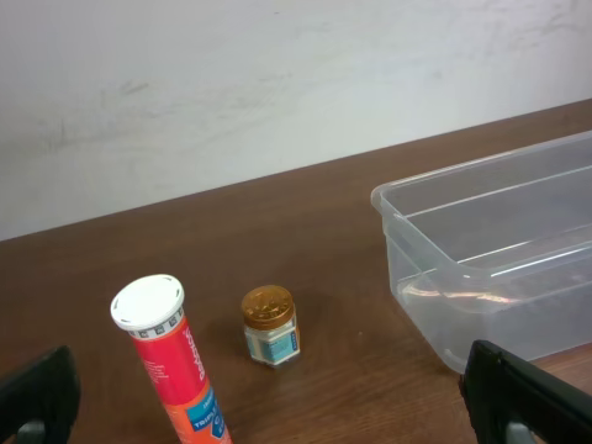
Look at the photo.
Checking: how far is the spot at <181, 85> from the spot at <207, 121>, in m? Around 0.06m, point to point.
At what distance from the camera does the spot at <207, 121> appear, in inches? I'd say 23in.
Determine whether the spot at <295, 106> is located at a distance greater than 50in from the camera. no
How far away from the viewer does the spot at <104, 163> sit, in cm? The spot at <104, 163> sits about 56cm away.
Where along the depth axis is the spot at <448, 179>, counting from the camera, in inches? Maybe 13in.
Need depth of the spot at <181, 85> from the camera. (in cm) It's about 54cm away.
